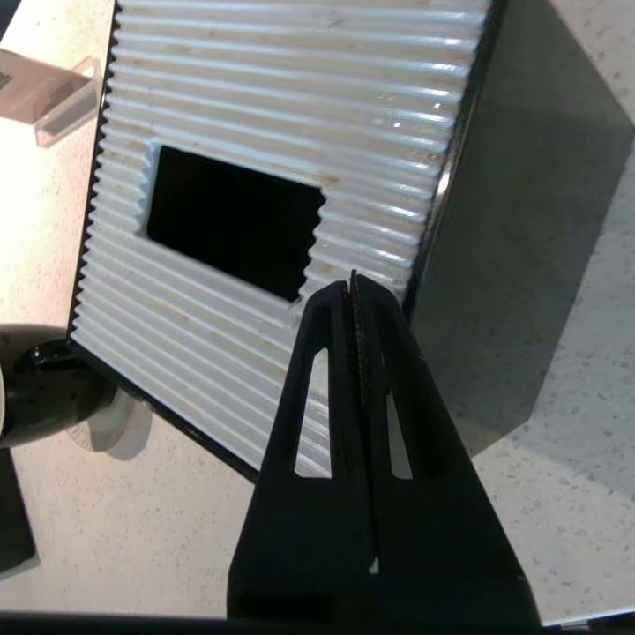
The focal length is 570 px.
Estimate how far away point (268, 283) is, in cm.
15.2
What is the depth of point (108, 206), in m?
0.195
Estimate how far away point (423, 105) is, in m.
0.120
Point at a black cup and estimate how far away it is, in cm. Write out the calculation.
Pixel: (25, 389)
Endpoints: (12, 325), (44, 437)
Apparent span = √((44 - 12)² + (437 - 325)²) = 116 px
Real span ≈ 8.3 cm
Distance from the camera = focal length × real span / apparent span = 570 × 8.3 / 116 = 40.8 cm
